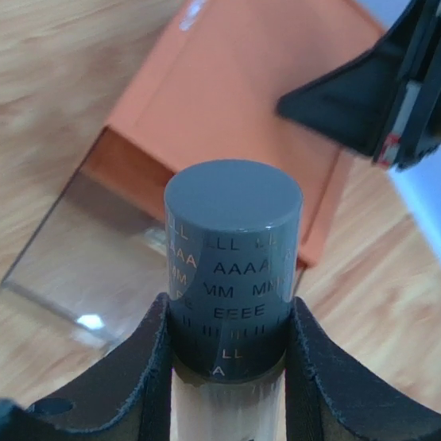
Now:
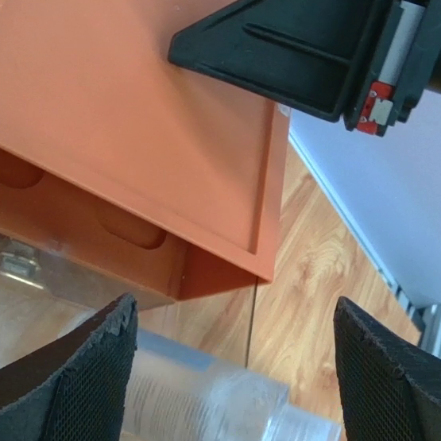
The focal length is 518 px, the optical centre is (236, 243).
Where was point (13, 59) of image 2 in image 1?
[165, 106]
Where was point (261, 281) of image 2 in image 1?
[306, 267]
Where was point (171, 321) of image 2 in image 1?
hidden
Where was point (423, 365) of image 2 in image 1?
on the gripper
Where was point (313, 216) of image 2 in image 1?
[407, 251]
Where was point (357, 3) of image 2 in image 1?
[383, 80]
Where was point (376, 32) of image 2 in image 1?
[388, 100]
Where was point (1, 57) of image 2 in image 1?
[159, 105]
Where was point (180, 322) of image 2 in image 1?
hidden
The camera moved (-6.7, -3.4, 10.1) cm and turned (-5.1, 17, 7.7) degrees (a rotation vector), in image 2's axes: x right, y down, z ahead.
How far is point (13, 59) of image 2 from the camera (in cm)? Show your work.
Match in image 1: (165, 106)
Lens distortion: small
Without the rotation = (165, 106) rotated by (5.1, -17, -7.7) degrees = (-32, 62)
Disparity in x = -32 - 13 = -45 px
Pixels from centre = -32 - 236 = -268 px
Depth = (focal length × move right - pixels from centre × move ahead) / disparity = (518 × (-6.7) - (-268) × 10.1) / (-45) = (-3470.6 - (-2706.8)) / (-45) = -763.8 / (-45) = 17.0 cm
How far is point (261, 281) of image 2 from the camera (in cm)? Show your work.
Match in image 1: (306, 267)
Lens distortion: small
Without the rotation = (306, 267) rotated by (5.1, -17, -7.7) degrees = (151, 221)
Disparity in x = 151 - 261 = -110 px
Pixels from centre = 151 - 236 = -85 px
Depth = (focal length × move right - pixels from centre × move ahead) / disparity = (518 × (-6.7) - (-85) × 10.1) / (-110) = (-3470.6 - (-858.5)) / (-110) = -2612.1 / (-110) = 23.7 cm
